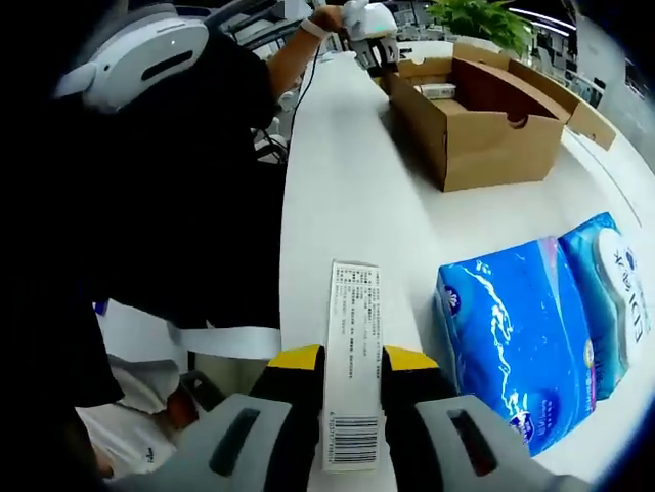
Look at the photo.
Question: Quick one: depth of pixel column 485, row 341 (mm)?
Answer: 84 mm

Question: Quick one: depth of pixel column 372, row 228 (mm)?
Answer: 212 mm

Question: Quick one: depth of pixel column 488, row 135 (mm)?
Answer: 141 mm

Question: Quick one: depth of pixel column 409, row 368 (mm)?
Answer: 79 mm

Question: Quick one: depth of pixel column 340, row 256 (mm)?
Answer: 205 mm

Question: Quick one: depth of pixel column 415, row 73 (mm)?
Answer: 294 mm

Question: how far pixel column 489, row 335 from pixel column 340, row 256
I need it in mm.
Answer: 148 mm

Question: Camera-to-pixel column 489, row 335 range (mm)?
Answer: 84 mm

